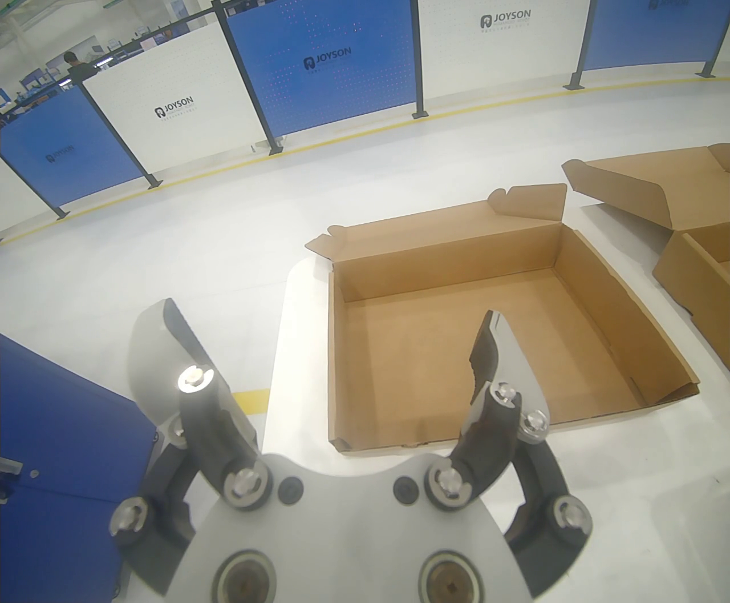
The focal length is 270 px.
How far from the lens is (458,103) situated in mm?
2631

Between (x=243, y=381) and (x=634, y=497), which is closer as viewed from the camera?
(x=634, y=497)

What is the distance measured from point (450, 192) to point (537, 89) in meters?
1.926

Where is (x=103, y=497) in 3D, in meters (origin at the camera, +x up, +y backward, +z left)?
(-0.658, -0.829, 0.838)

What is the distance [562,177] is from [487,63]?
5.076 ft

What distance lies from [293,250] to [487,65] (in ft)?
8.176

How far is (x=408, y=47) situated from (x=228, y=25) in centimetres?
149.3

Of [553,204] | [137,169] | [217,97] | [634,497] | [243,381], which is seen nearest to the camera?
[634,497]

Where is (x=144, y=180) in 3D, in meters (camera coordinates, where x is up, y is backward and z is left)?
(1.408, -3.056, 2.449)

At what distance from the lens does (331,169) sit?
2.327m

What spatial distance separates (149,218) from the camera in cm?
251.2

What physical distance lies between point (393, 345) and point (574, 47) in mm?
3501

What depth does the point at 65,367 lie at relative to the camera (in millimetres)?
1512

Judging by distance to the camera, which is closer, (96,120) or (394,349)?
(394,349)

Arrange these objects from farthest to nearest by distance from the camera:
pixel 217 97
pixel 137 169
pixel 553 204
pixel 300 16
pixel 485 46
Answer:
pixel 137 169 → pixel 217 97 → pixel 485 46 → pixel 300 16 → pixel 553 204

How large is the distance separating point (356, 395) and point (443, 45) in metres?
3.072

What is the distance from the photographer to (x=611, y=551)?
19.1 cm

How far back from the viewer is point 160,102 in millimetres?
2423

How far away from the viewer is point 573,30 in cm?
204.2

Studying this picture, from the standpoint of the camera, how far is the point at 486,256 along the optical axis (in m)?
0.374

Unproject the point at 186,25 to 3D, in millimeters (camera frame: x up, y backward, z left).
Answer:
(2242, -2008, 1365)

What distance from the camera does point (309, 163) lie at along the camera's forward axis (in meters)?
2.511

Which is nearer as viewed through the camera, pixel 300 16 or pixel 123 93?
pixel 300 16
